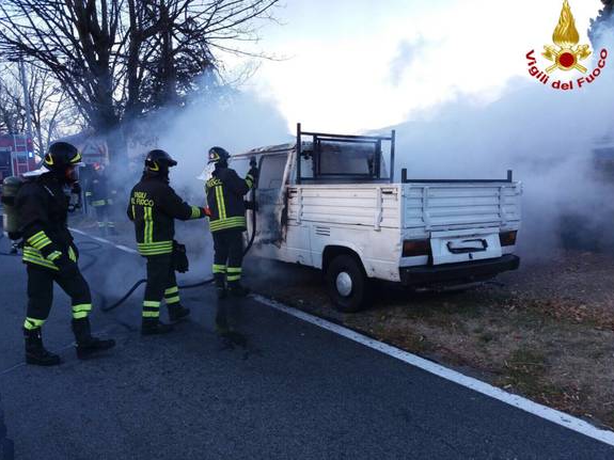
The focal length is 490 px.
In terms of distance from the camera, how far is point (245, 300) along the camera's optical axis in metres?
5.83

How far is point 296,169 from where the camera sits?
586cm

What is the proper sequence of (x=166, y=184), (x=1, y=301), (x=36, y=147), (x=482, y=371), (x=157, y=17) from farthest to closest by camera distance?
1. (x=36, y=147)
2. (x=157, y=17)
3. (x=1, y=301)
4. (x=166, y=184)
5. (x=482, y=371)

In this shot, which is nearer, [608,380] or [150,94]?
[608,380]

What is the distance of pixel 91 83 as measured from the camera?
11687 mm

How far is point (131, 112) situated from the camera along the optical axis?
12252 millimetres

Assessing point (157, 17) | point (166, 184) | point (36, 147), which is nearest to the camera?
point (166, 184)

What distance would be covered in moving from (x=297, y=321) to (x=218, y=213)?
171cm

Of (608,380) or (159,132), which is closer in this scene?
(608,380)

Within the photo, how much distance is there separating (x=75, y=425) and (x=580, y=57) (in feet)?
26.8

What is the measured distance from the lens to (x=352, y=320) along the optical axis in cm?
492

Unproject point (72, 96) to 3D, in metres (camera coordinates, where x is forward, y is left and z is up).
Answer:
(12.42, 5.96, 3.38)

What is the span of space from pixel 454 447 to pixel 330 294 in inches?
104

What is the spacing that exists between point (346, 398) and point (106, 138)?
443 inches

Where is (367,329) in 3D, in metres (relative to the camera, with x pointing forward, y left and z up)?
(4.67, -0.58, -0.95)

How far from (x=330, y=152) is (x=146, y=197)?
251cm

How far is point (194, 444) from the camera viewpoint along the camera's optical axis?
111 inches

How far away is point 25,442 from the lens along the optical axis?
290 centimetres

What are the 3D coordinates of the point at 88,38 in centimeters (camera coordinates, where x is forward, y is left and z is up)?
(1146, 512, 447)

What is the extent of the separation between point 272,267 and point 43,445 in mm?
4354

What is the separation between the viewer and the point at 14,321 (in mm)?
5310

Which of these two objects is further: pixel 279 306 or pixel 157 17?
pixel 157 17

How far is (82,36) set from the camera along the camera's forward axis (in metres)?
11.4
